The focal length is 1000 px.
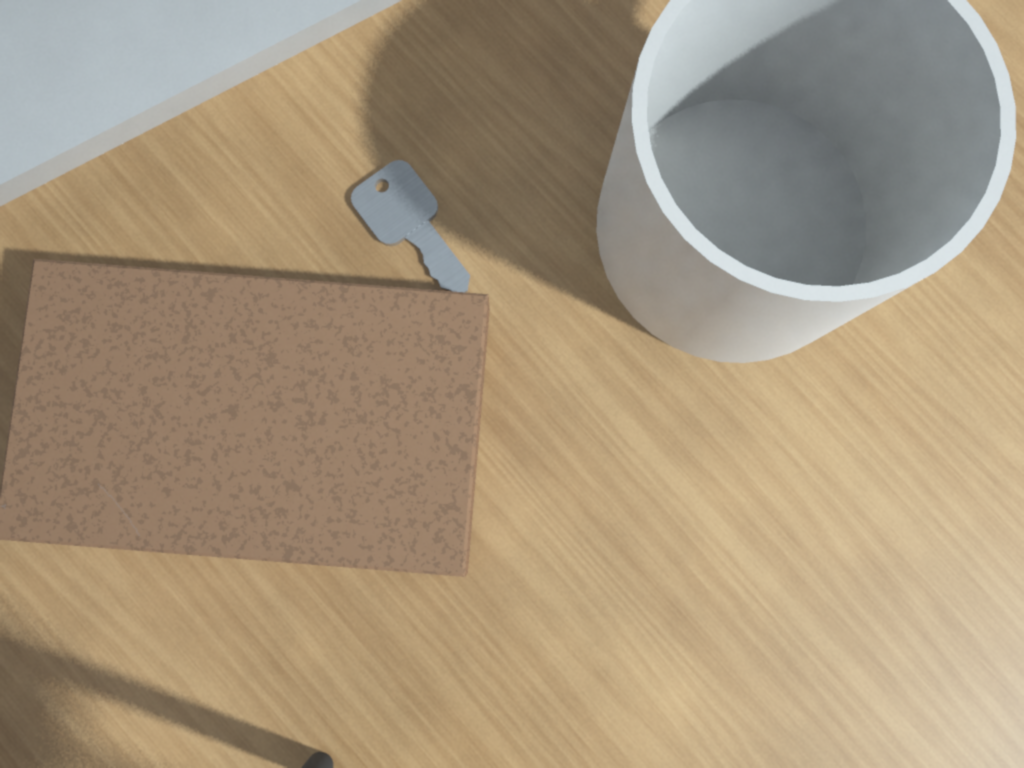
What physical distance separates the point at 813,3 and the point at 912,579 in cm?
14.9

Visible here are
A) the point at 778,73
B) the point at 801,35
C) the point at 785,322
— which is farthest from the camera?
the point at 778,73

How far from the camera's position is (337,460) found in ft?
0.818

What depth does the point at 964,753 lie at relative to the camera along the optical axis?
0.856 feet

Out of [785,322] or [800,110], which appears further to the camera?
[800,110]

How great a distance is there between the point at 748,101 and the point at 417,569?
157 millimetres

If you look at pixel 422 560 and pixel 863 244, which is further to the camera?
pixel 863 244

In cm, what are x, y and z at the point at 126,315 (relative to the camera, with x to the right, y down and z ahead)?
(-9.8, -1.7, 25.4)

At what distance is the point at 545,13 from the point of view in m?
0.287

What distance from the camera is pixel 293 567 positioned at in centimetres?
26.6

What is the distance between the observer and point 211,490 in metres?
0.248

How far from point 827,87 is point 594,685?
0.546 ft

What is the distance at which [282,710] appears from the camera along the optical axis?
262mm

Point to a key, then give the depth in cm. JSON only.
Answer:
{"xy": [409, 220], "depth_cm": 27.6}

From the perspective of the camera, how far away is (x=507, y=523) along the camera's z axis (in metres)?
0.268

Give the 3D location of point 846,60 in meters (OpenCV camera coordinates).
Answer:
(0.081, -0.078, 0.243)

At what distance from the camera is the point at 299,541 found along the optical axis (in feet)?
0.809

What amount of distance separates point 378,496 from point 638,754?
0.096m
